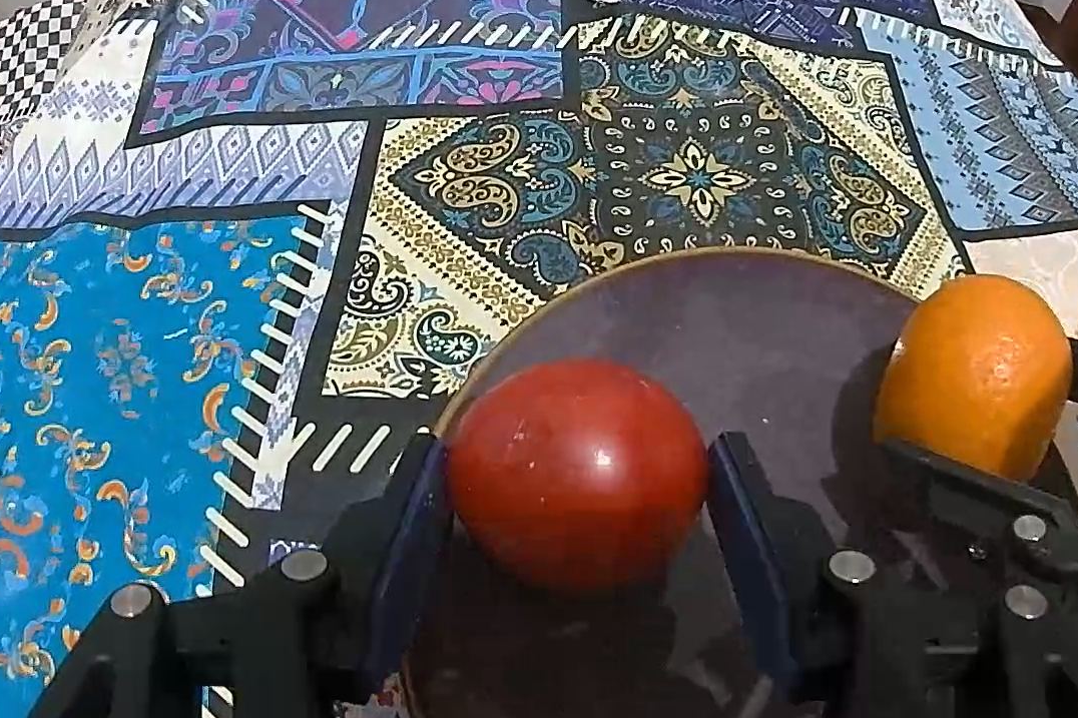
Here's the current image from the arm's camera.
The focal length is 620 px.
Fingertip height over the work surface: 2.8 cm
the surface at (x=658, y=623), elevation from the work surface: 1.8 cm
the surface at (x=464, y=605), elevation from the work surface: 2.7 cm
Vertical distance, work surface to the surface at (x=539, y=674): 2.4 cm
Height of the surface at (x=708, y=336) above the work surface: 1.6 cm
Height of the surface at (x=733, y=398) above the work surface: 1.5 cm
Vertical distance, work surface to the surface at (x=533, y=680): 2.5 cm
